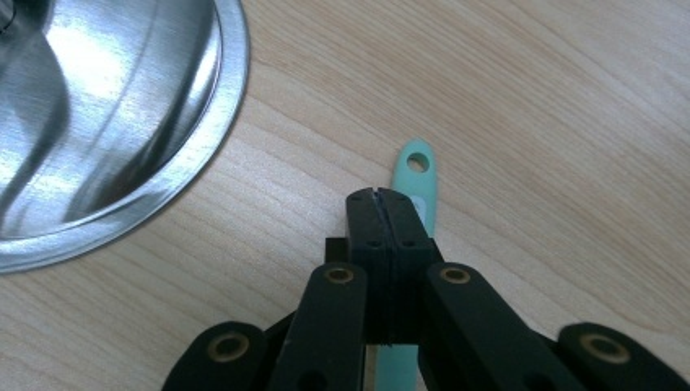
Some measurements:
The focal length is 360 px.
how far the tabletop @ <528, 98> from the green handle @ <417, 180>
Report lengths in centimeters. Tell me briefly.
Taking depth into account, the tabletop @ <528, 98> and the green handle @ <417, 180> are 5.8 centimeters apart.
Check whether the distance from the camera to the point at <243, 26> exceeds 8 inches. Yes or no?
No
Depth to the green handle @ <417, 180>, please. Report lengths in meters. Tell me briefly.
The green handle @ <417, 180> appears at a camera distance of 0.122 meters.
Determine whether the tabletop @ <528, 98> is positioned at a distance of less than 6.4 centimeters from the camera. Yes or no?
No
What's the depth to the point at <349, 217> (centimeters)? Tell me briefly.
From where the picture was taken, the point at <349, 217> is about 8.6 centimeters away.
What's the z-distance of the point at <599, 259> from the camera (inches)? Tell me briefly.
In this image, the depth of the point at <599, 259> is roughly 4.8 inches.
